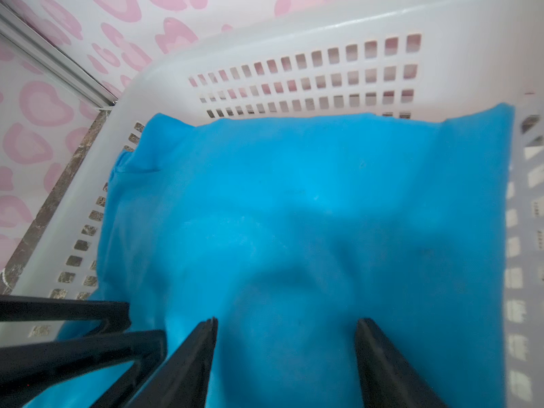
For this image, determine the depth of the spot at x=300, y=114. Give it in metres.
About 0.181 metres
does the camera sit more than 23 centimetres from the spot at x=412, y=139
No
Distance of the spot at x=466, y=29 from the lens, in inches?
About 4.1 inches
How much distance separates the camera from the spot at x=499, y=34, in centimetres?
About 9.8 centimetres
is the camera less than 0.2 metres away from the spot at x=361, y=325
Yes
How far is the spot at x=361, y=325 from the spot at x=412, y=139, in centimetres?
About 9.3 centimetres
